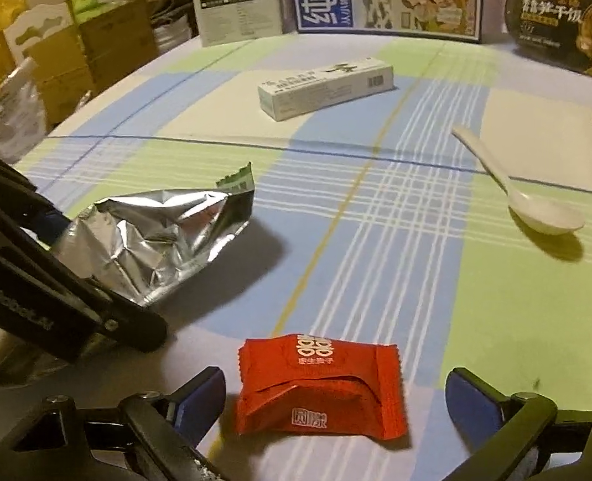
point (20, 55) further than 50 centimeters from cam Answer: Yes.
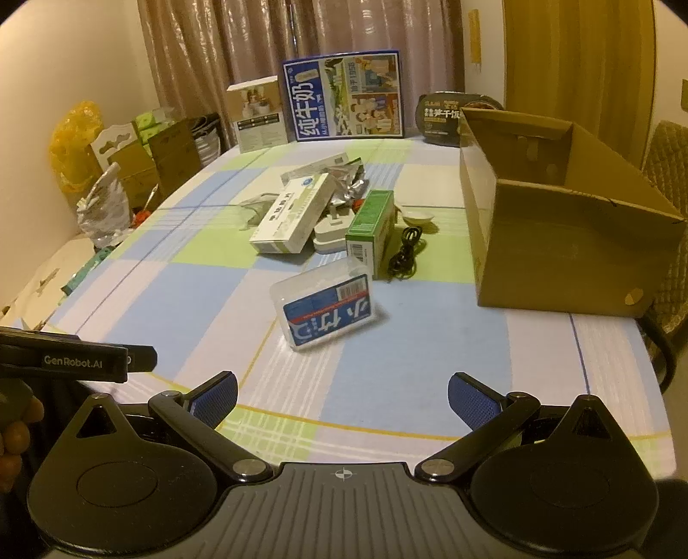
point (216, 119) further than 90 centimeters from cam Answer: Yes.
